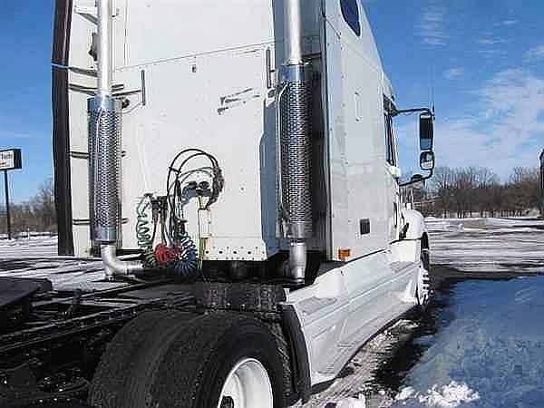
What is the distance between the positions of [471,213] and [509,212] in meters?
6.28

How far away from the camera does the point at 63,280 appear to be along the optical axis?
12.7 m

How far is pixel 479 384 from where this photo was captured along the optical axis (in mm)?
4617

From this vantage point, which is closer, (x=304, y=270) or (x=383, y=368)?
(x=304, y=270)

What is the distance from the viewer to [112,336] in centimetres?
348

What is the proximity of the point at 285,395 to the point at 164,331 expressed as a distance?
1.03 metres

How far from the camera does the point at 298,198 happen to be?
3977 mm

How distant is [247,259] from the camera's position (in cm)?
448

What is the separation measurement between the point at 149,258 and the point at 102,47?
188cm

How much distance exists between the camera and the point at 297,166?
3.99 metres

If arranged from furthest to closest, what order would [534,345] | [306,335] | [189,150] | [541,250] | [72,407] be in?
[541,250]
[534,345]
[189,150]
[306,335]
[72,407]

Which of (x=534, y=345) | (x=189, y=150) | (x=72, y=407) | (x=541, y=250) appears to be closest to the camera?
(x=72, y=407)

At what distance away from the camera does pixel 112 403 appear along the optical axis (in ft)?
9.13

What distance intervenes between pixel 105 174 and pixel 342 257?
2.11 meters

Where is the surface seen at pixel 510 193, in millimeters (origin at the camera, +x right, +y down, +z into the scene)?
(34466, -1504, 77875)

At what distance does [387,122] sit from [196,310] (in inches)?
166

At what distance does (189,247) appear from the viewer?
463 cm

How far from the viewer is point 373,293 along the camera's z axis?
5.68 m

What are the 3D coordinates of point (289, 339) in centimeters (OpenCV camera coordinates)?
(12, 96, 381)

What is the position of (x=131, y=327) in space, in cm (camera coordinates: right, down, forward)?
(-84, 73, 320)

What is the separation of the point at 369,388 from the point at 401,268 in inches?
87.8

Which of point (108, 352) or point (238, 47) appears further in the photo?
point (238, 47)

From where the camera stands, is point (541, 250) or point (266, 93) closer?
point (266, 93)
